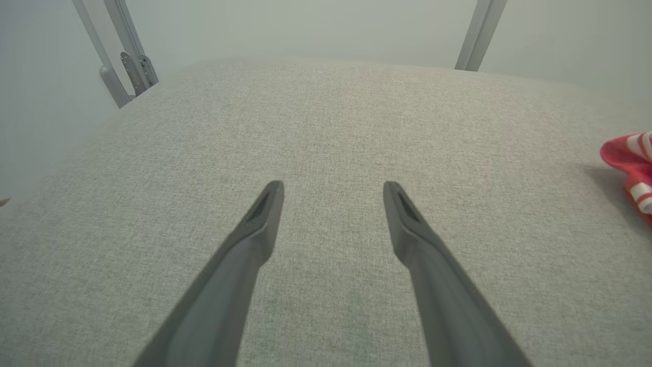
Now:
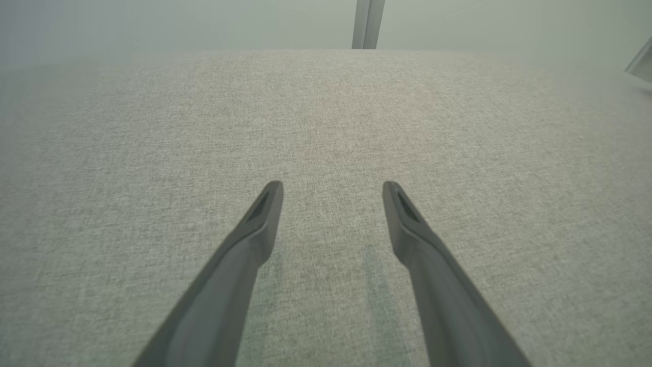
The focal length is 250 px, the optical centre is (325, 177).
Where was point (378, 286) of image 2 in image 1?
[495, 216]
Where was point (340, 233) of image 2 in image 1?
[470, 185]
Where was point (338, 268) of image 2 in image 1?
[470, 202]
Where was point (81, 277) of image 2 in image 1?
[323, 175]
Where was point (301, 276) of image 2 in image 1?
[447, 201]
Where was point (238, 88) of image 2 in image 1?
[389, 90]
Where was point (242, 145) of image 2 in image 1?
[399, 126]
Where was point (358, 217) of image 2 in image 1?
[482, 180]
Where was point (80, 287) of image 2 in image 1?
[324, 179]
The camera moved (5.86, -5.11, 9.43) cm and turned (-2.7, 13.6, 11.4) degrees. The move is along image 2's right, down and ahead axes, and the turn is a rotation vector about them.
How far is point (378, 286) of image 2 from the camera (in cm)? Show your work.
In image 1: (495, 216)
Lens distortion: small
Corrected for the turn = (495, 216) rotated by (2.7, -13.6, -11.4) degrees = (422, 175)
Shift in y = 175 - 286 = -111 px
Pixels from centre = 175 - 177 = -2 px
Depth = (focal length * move down - pixels from centre * move ahead) / shift = (250 * (-5.11) - (-2) * 9.43) / (-111) = (-1277.5 - (-18.86)) / (-111) = -1258.64 / (-111) = 11.3 cm
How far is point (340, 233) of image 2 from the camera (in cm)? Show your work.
In image 1: (470, 185)
Lens distortion: small
Corrected for the turn = (470, 185) rotated by (2.7, -13.6, -11.4) degrees = (397, 153)
Shift in y = 153 - 233 = -80 px
Pixels from centre = 153 - 177 = -24 px
Depth = (focal length * move down - pixels from centre * move ahead) / shift = (250 * (-5.11) - (-24) * 9.43) / (-80) = (-1277.5 - (-226.32)) / (-80) = -1051.18 / (-80) = 13.1 cm
